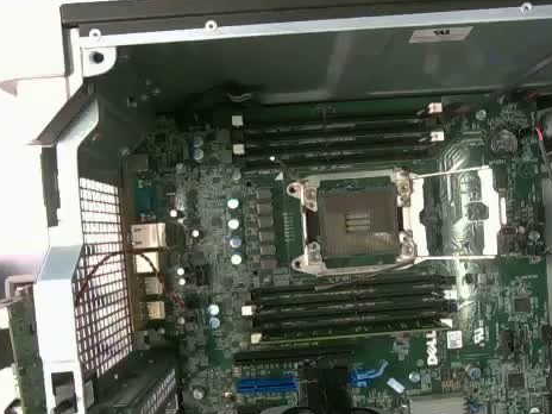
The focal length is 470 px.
In camera coordinates, point (100, 39) has a depth of 20.9 cm.
For point (551, 32) versus point (399, 92), the deeper object is point (399, 92).
Point (19, 294) is at a depth of 31.0 cm.
Measured in 3D, the distance from point (399, 92) to point (350, 306) is 16.3 cm.
